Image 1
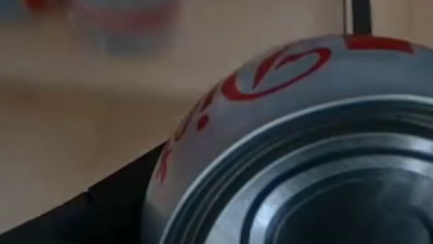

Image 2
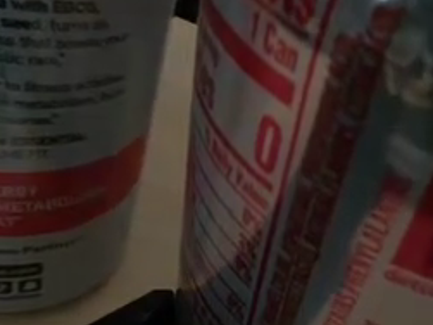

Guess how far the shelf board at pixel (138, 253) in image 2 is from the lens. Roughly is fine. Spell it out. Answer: one hundred fifty-eight millimetres
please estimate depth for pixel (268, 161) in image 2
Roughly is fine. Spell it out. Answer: sixty-one millimetres
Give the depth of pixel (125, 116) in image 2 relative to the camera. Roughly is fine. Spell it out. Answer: one hundred six millimetres
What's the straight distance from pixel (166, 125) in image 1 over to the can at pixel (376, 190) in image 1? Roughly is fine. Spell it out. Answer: three hundred twenty-three millimetres
